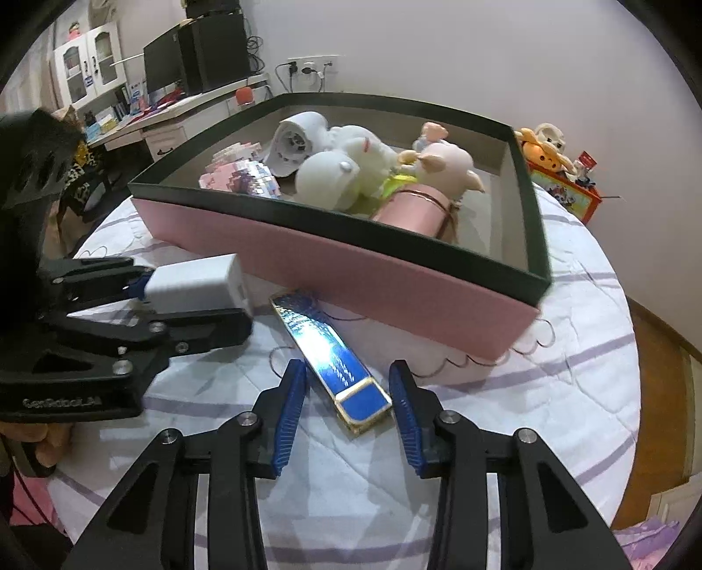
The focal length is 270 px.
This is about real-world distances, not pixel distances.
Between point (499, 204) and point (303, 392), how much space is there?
0.21 m

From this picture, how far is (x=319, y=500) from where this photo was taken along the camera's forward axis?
0.09m

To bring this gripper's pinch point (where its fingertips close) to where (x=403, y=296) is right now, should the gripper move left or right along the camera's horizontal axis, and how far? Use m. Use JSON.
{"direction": "right", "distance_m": 0.024}

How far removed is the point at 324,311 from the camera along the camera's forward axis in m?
0.14

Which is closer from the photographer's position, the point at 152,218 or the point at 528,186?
the point at 528,186

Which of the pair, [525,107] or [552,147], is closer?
[552,147]

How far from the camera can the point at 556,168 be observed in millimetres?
580

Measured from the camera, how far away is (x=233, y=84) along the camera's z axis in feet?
2.58

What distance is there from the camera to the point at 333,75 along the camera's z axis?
847mm

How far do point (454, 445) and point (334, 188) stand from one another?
145 millimetres

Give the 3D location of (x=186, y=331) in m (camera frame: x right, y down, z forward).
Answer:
(-0.067, 0.013, 0.100)

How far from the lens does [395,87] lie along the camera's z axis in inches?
32.06

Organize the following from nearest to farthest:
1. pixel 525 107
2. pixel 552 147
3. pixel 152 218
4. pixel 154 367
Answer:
pixel 154 367 → pixel 152 218 → pixel 552 147 → pixel 525 107

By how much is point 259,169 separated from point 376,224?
0.397ft

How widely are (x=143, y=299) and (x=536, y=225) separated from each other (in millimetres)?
218

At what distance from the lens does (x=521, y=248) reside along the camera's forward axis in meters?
0.12

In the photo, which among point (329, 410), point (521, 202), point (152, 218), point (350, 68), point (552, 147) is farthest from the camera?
point (350, 68)

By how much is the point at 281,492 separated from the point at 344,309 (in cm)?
9.6

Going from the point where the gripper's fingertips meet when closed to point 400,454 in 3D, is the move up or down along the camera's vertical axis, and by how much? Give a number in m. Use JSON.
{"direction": "down", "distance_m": 0.028}

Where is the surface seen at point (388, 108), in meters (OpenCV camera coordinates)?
(0.047, -0.214, 0.242)

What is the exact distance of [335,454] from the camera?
10.1 cm

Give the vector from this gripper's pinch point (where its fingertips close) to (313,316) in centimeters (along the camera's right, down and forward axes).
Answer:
(-1.7, -2.9, 0.2)

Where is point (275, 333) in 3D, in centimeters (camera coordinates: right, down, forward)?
(-3.7, 1.7, 13.7)

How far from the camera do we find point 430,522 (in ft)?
0.26

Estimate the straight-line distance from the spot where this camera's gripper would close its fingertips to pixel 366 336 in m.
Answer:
0.02

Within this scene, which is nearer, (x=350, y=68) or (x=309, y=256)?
(x=309, y=256)

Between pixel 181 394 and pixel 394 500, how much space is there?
11.3 centimetres
